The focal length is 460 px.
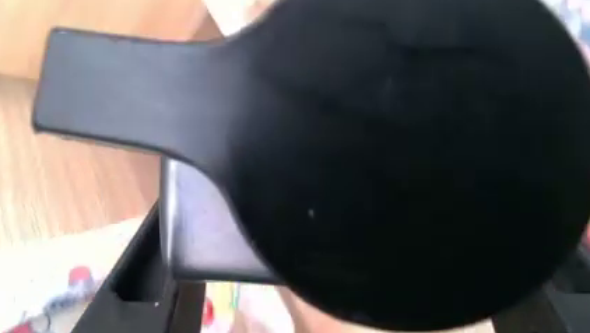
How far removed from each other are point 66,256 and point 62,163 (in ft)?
0.589

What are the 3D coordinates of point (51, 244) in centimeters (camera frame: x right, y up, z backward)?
(-25.0, -8.0, -46.5)

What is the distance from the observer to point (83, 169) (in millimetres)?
632

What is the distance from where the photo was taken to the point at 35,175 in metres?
0.579

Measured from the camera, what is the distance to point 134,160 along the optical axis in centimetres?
70.4

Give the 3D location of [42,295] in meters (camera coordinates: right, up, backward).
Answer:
(-0.275, -0.141, -0.492)

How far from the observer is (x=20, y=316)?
467mm

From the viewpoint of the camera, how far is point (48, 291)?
499mm

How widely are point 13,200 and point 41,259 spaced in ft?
0.379

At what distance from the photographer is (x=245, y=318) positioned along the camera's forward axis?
0.518 metres

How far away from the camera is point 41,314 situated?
0.481 m

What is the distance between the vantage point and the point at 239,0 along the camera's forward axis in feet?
2.422

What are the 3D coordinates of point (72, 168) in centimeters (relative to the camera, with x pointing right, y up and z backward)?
(-30.3, -0.3, -62.2)

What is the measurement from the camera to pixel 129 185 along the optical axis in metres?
0.664
